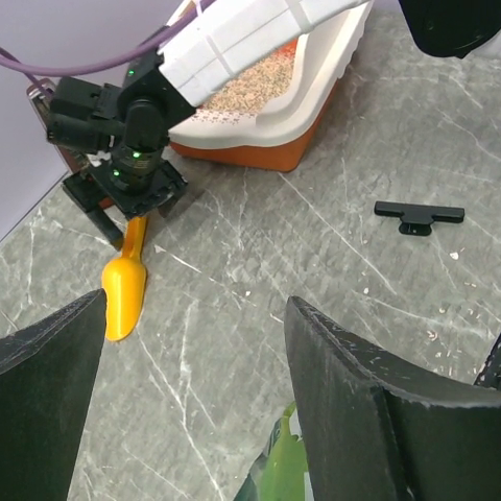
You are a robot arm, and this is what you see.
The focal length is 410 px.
If you stood where the camera is, facing the same way, which way, right or left, would you turn your head to look straight at the black clip?
A: right B: left
Answer: A: right
Scanning sideways across the image, starting from which edge, left or right, would the black clip turn up sooner?
A: right B: left
Answer: A: right
